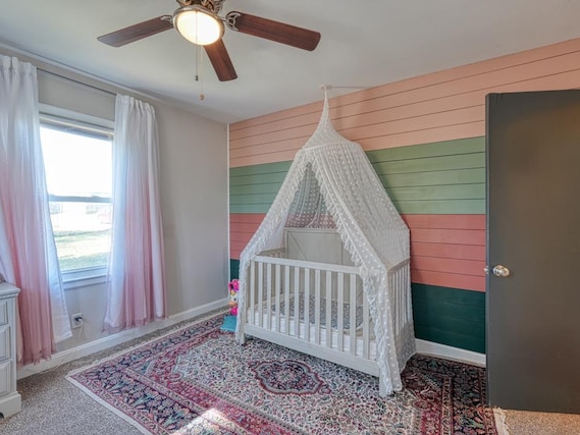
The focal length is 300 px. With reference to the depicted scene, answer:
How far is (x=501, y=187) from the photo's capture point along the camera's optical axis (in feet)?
6.48

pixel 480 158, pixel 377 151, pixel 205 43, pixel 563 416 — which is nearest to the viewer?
pixel 205 43

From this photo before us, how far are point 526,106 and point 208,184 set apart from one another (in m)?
3.24

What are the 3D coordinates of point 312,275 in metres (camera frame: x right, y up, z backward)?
(0.24, -0.64, -3.27)

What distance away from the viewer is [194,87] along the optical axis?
293 cm

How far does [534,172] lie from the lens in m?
1.91

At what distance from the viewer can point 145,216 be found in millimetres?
2981

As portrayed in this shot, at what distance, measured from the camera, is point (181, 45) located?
7.24ft

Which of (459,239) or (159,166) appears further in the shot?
(159,166)

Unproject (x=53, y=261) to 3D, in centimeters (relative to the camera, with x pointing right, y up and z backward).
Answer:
(-190, -35, -240)

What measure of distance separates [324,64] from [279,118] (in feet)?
4.02

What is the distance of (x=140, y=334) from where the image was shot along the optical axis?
3.10m

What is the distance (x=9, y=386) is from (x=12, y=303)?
1.73 ft

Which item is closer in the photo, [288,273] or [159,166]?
[288,273]

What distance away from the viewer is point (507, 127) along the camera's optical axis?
6.45 ft

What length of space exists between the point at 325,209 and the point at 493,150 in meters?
1.61

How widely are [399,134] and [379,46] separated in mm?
870

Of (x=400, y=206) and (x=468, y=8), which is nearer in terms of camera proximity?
(x=468, y=8)

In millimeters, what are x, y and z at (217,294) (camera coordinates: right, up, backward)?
(-970, -1038, -3999)

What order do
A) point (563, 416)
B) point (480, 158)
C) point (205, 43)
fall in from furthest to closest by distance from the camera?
point (480, 158), point (563, 416), point (205, 43)

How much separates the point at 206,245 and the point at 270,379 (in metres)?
2.02

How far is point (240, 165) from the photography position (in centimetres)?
406

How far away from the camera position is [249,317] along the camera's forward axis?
288 centimetres
